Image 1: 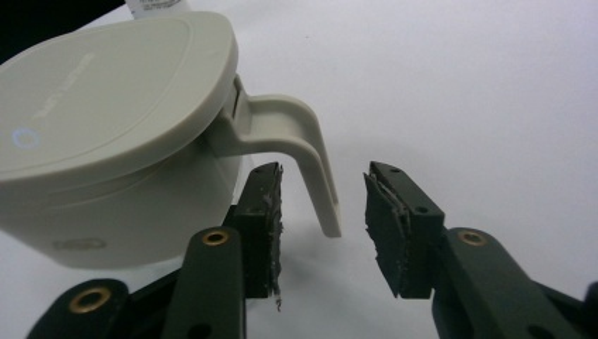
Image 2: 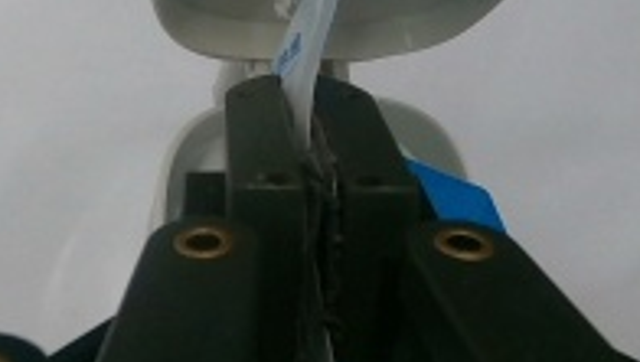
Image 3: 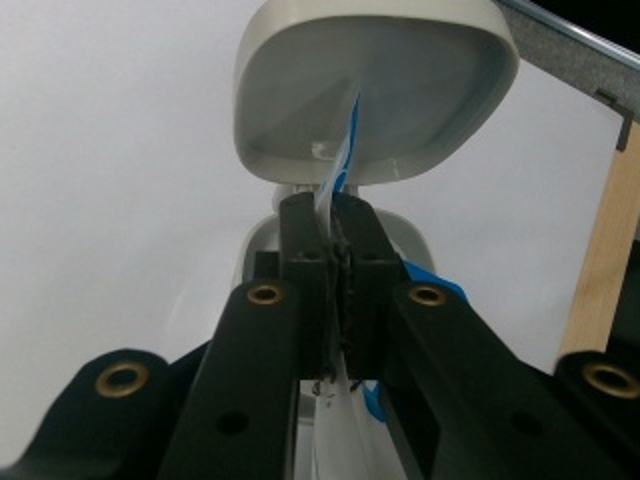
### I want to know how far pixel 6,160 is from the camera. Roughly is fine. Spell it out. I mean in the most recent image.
Twenty-four centimetres

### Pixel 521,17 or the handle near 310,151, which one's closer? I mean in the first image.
The handle near 310,151

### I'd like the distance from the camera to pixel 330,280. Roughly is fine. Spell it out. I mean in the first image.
Fifteen centimetres

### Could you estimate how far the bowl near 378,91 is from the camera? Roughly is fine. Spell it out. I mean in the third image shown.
Twelve centimetres

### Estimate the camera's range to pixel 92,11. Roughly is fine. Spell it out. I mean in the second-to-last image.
Twenty-seven centimetres

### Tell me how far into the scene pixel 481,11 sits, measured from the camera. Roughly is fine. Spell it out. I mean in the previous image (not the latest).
Sixteen centimetres

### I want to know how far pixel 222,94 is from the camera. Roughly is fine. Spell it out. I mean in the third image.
Twenty-eight centimetres

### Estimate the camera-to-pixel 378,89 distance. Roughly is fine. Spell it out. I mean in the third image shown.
Twelve centimetres

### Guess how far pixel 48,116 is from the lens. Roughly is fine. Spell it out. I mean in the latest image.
Twenty-five centimetres

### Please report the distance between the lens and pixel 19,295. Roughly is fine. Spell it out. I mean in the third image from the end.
Eighteen centimetres

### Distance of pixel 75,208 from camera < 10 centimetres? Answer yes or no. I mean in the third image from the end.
Yes

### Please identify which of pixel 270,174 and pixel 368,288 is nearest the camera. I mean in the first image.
Pixel 270,174

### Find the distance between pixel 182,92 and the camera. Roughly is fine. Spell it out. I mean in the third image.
Twenty-eight centimetres

